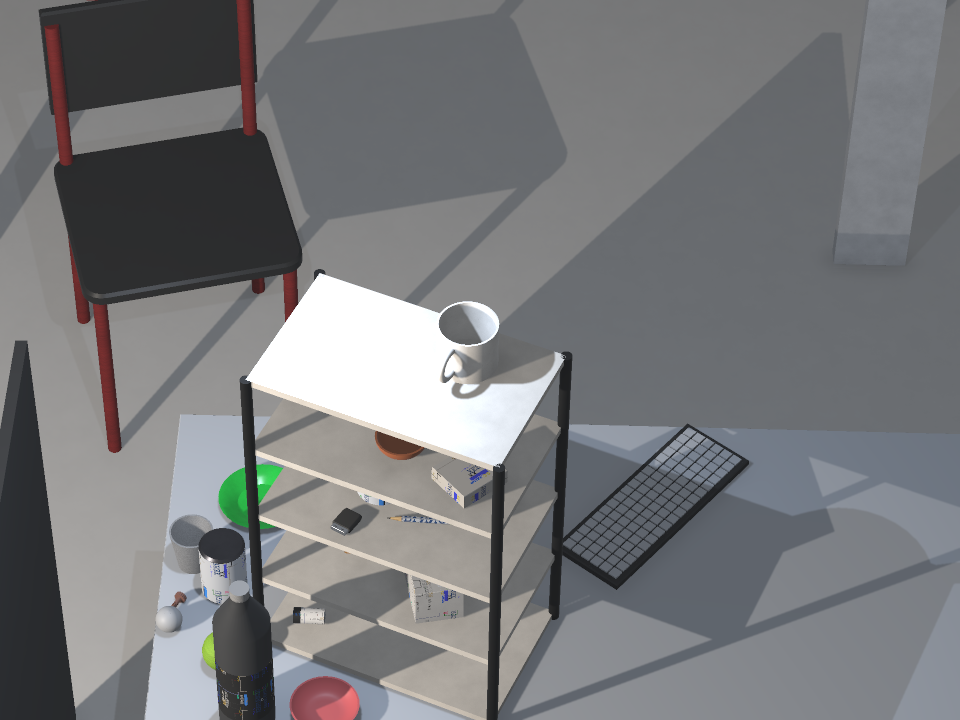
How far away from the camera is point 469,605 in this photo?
4.859m

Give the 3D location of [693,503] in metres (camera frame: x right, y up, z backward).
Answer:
(0.353, -0.237, -5.201)

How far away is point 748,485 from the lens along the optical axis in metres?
5.251

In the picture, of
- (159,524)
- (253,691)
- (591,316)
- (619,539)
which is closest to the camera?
(253,691)

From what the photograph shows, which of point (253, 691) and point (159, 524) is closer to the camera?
point (253, 691)

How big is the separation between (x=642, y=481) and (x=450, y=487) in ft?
2.298

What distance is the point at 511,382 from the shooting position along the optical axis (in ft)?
15.013

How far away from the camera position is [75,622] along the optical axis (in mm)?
6144

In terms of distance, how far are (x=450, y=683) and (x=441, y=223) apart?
2150 mm

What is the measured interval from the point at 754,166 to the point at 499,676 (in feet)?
7.845

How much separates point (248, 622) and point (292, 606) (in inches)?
13.60

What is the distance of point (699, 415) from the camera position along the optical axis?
6547 millimetres

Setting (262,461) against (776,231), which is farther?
(776,231)

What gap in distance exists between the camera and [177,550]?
505.9 centimetres

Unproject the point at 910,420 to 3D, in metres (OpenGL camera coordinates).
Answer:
(0.896, -0.126, -6.545)

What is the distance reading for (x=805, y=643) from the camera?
197.70 inches

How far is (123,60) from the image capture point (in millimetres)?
6229

